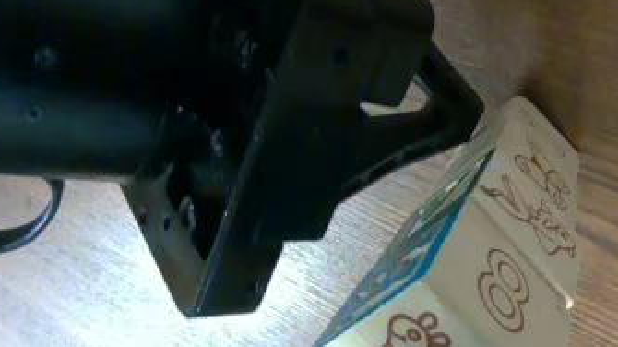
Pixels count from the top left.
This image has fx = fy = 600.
point (117, 148) depth from viewpoint (mm): 116
depth to point (144, 83) (mm): 110
point (526, 290) range from camera (mm): 110
